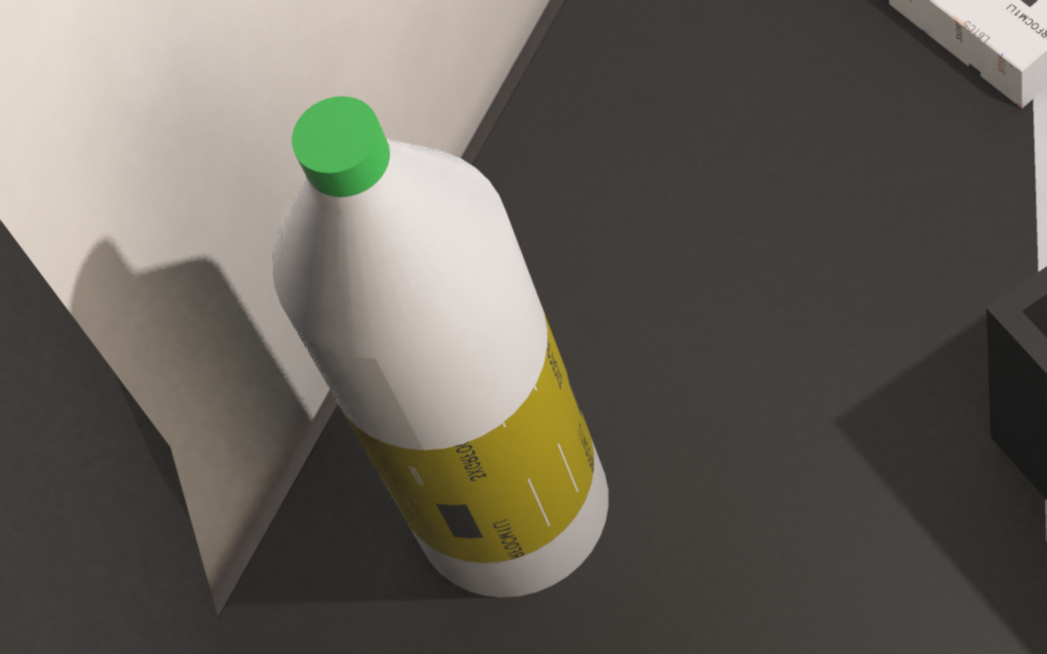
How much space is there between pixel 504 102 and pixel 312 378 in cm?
18.9

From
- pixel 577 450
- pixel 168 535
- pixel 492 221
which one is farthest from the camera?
pixel 577 450

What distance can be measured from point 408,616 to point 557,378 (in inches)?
6.46

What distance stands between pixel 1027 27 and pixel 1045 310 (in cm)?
20.0

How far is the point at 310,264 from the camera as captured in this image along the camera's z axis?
832 millimetres

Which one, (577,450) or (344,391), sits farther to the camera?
(577,450)

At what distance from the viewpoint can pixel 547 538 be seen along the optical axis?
1004 millimetres

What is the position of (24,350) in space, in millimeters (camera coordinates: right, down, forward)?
(-165, 8, 788)

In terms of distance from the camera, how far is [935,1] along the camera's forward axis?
1107mm

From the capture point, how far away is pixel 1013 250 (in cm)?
107.7

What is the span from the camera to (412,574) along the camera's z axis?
105.7cm

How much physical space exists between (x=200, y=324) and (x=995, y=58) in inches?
15.09

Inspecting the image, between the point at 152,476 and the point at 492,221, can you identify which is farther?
the point at 152,476

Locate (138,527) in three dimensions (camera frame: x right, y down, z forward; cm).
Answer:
(-13.9, 7.3, 86.5)

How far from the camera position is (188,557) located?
3.082ft

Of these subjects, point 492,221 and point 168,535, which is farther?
point 168,535

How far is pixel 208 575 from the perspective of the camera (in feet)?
3.568

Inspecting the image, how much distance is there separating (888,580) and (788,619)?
0.046m

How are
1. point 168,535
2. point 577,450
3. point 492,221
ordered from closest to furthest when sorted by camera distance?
point 492,221 → point 168,535 → point 577,450

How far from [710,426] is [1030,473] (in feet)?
0.465

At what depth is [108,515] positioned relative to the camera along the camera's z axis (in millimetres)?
821

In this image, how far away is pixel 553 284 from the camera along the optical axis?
1.113 meters

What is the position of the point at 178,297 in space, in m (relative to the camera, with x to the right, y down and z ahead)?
(-0.141, -0.012, 0.979)
